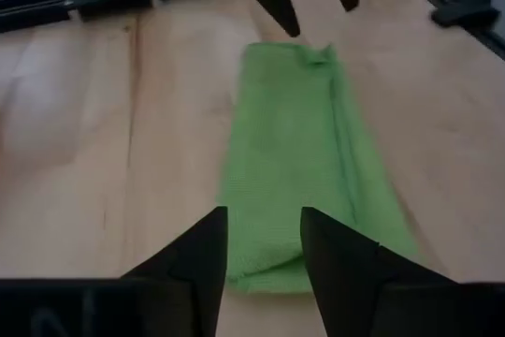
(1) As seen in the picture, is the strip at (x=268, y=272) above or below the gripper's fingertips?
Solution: below
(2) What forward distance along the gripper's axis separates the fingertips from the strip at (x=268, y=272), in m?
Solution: 0.046
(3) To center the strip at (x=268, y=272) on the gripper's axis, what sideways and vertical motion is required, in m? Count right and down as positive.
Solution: [0.004, 0.058]
